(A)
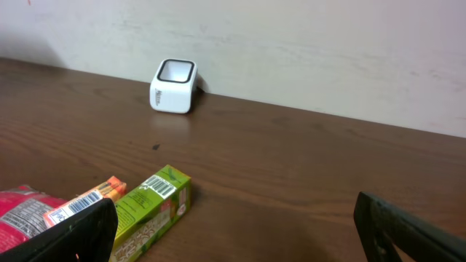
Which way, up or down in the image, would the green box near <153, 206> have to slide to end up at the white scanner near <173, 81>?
up
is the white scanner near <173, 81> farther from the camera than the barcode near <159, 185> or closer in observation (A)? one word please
farther
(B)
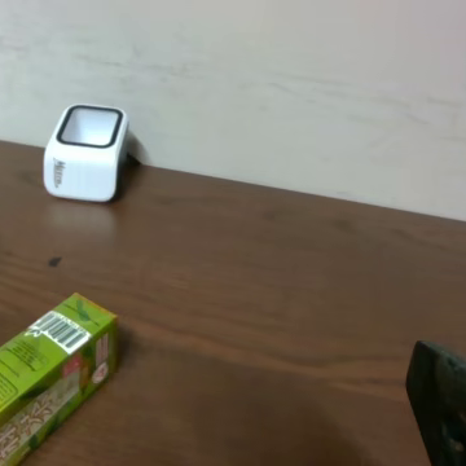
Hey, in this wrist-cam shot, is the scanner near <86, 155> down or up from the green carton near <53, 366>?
up
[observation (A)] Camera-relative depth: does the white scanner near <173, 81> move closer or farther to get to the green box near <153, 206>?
closer
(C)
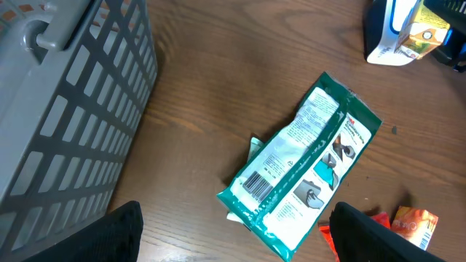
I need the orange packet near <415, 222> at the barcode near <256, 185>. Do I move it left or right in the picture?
left
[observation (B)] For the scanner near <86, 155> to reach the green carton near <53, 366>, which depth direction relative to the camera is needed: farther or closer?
closer
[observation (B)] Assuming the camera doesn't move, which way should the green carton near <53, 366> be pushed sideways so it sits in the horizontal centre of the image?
right
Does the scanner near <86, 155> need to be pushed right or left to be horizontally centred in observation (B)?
right
